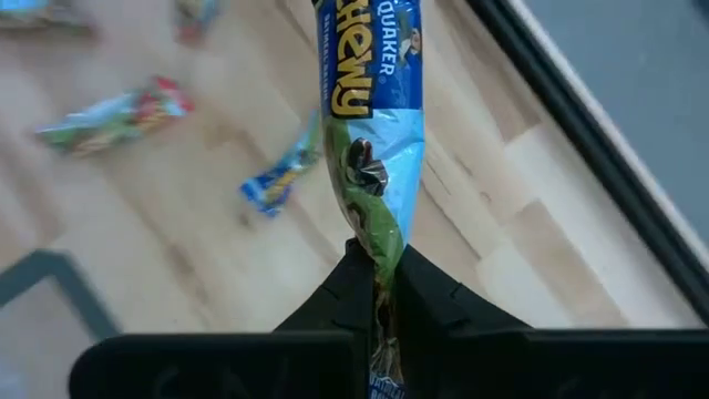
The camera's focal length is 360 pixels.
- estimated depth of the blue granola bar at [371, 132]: 87 mm
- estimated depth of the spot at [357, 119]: 88 mm
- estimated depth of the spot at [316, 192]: 320 mm
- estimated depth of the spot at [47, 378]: 316 mm
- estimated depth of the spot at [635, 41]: 323 mm
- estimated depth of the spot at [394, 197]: 88 mm
